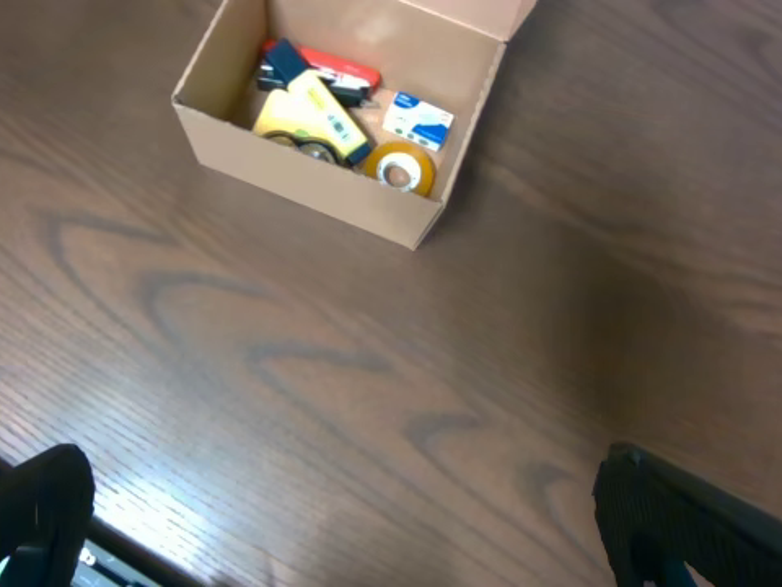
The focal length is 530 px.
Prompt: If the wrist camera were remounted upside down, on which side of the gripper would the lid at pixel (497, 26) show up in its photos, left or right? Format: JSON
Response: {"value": "left"}

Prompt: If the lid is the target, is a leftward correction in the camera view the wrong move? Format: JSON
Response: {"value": "yes"}

